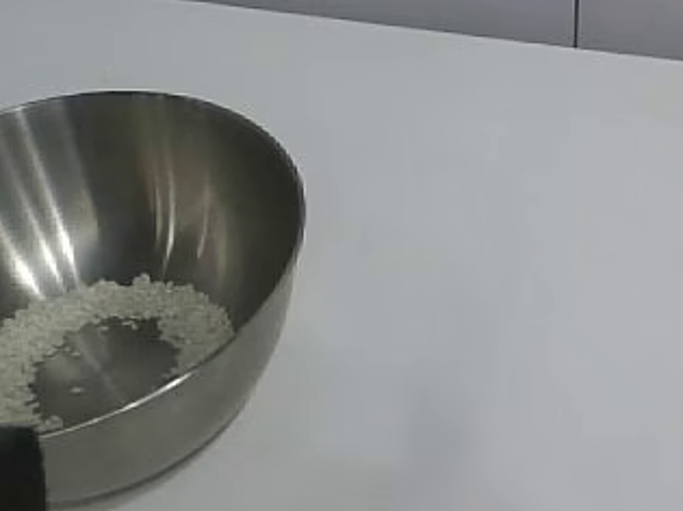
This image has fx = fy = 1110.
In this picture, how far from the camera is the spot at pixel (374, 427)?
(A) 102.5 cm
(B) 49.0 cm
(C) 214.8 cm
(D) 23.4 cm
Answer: B
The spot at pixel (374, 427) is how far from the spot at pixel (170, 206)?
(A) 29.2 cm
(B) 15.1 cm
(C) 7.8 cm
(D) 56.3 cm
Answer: B
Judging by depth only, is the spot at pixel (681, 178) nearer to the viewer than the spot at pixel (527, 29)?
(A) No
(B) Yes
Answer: B
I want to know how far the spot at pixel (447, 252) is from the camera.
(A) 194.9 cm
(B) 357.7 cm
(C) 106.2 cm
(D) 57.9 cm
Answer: D
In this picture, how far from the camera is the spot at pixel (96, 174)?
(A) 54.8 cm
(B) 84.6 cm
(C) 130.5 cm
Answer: A
